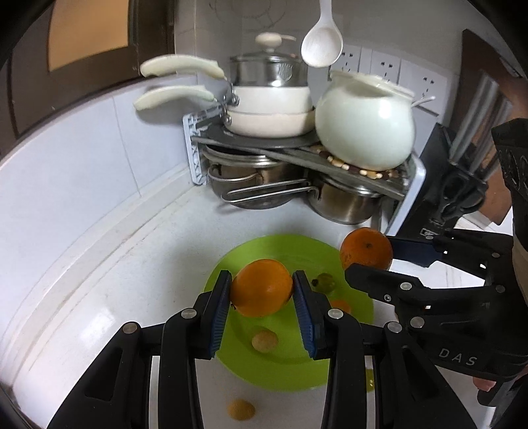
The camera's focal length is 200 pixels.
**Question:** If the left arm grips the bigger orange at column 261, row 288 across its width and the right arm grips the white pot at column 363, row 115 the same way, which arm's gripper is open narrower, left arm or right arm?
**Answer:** left arm

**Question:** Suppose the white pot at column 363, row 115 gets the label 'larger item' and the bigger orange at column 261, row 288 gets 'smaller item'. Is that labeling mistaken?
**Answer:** no

